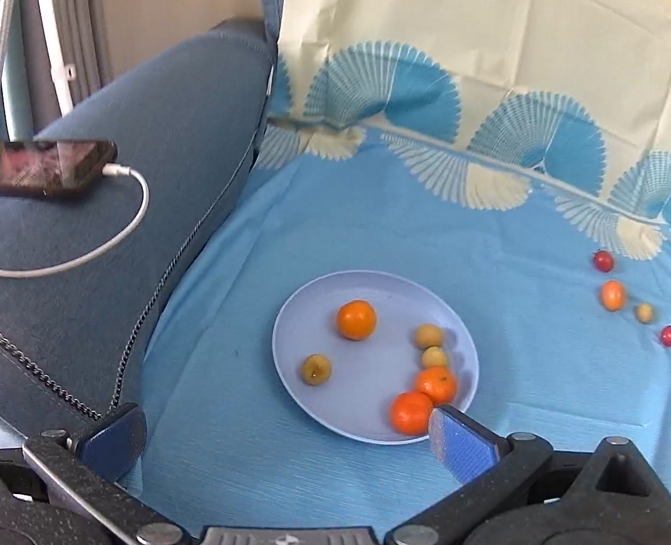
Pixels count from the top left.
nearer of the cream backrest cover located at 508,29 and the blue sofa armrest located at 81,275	the blue sofa armrest
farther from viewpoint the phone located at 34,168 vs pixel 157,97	pixel 157,97
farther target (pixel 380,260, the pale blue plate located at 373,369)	pixel 380,260
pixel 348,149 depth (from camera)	673 millimetres
